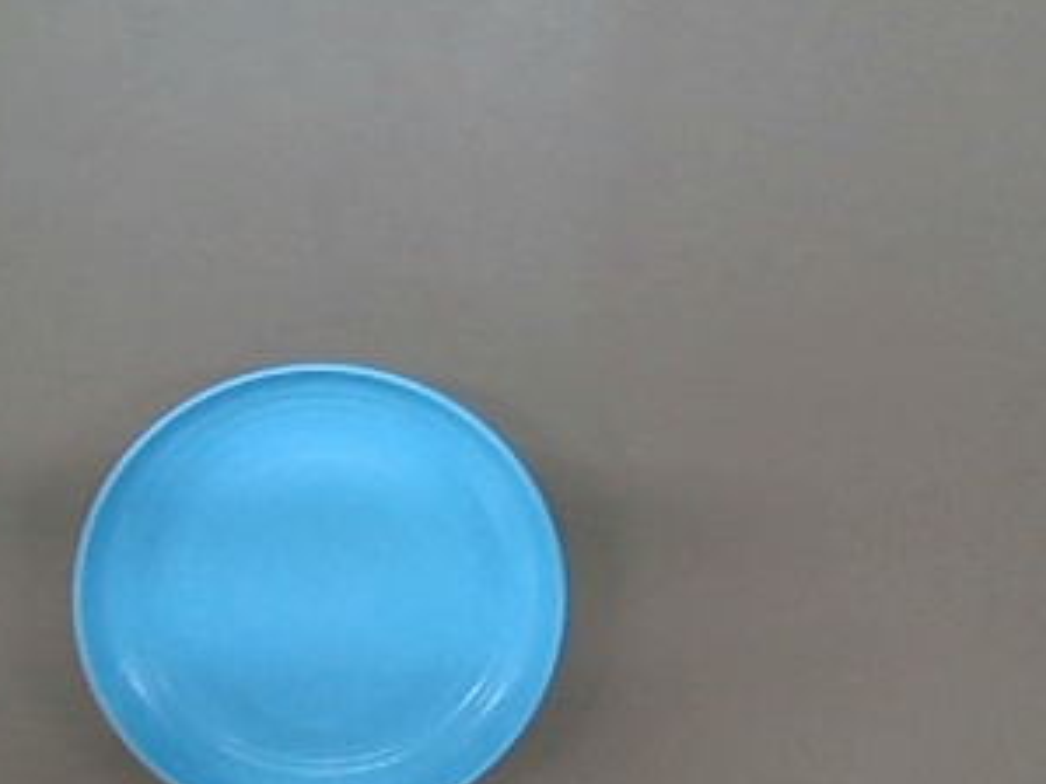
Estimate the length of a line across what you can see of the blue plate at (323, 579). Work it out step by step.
Physical span ≈ 19.9 cm
Edges: (75, 598), (564, 598)
Apparent span = 564 − 75 = 489 px
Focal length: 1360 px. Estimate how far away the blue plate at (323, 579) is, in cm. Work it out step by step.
Distance from the camera = focal length × physical span / apparent span = 1360 × 19.9 / 489 = 55.3 cm
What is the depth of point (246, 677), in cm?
57.4
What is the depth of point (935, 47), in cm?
54.8
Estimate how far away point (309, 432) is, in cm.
55.5
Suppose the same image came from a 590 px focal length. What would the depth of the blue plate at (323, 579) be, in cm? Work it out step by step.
Distance from the camera = focal length × physical span / apparent span = 590 × 19.9 / 489 = 24.0 cm
